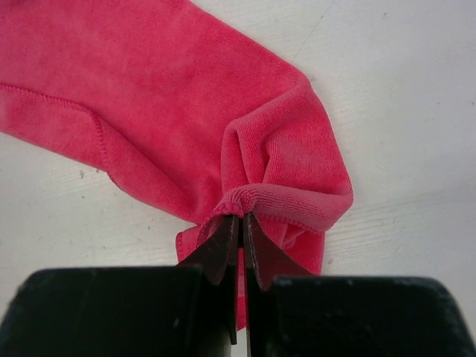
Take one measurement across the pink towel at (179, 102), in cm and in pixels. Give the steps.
True size ≈ 15.6 cm
Endpoints: (125, 190), (227, 26)
Apparent size = sqrt((227 - 125)^2 + (190 - 26)^2) = 193 px
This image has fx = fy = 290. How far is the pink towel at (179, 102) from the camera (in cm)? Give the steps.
Distance from the camera = focal length * true size / apparent size = 290 * 15.6 / 193 = 23.4 cm
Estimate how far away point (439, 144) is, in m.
0.23
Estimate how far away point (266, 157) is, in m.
0.22
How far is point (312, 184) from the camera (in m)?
0.21
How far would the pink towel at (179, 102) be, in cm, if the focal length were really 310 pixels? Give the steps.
Distance from the camera = focal length * true size / apparent size = 310 * 15.6 / 193 = 25.1 cm
